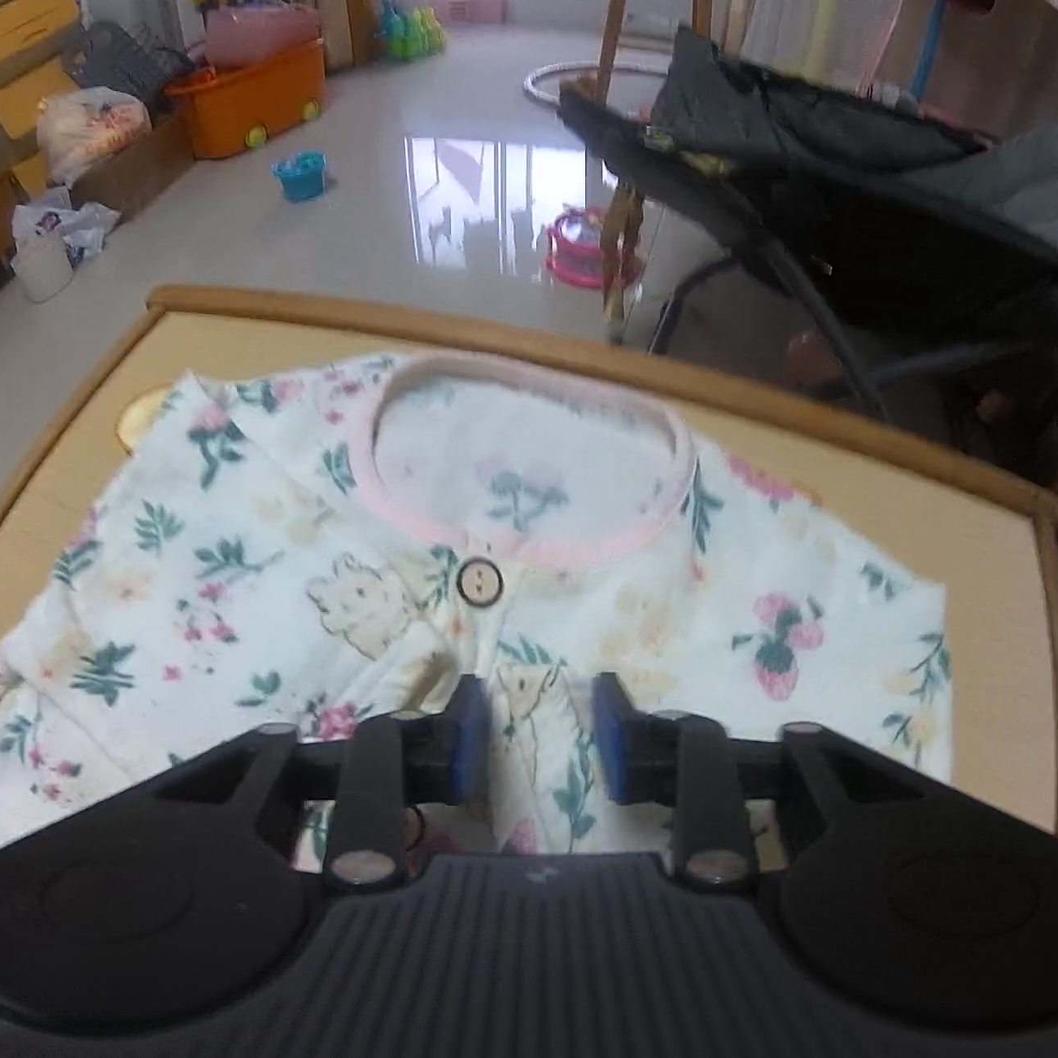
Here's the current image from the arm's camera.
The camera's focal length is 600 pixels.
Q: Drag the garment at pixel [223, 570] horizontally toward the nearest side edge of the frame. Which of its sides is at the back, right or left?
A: Right
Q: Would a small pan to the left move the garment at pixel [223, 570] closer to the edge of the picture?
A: No
